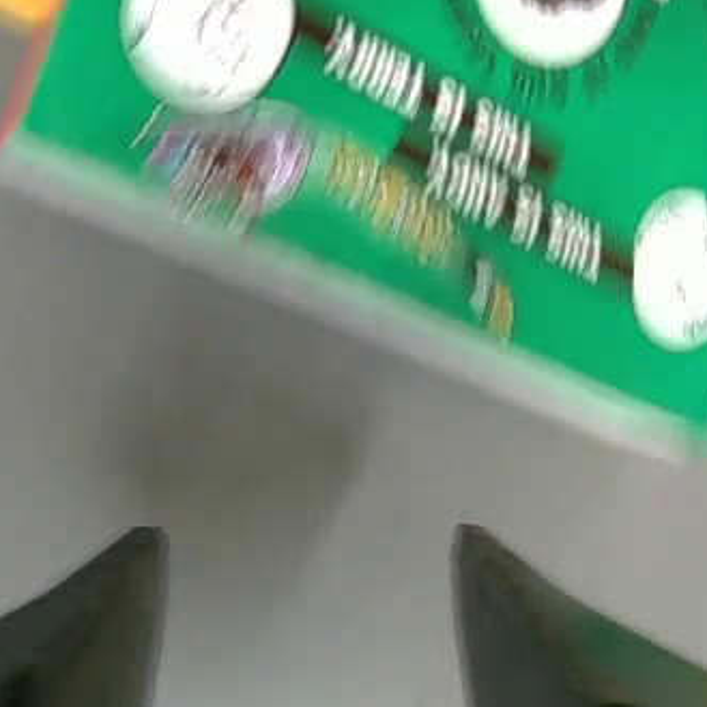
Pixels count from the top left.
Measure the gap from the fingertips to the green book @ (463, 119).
7.6 centimetres.

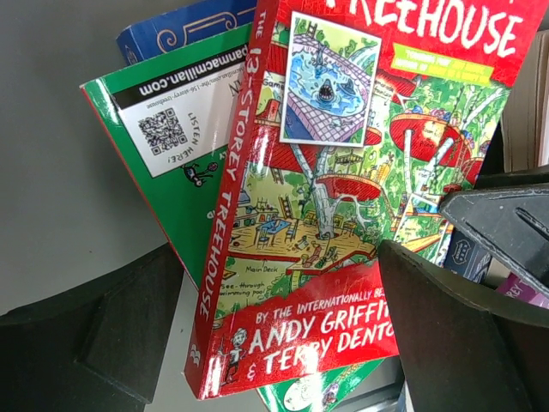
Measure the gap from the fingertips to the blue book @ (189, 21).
9.7 centimetres.

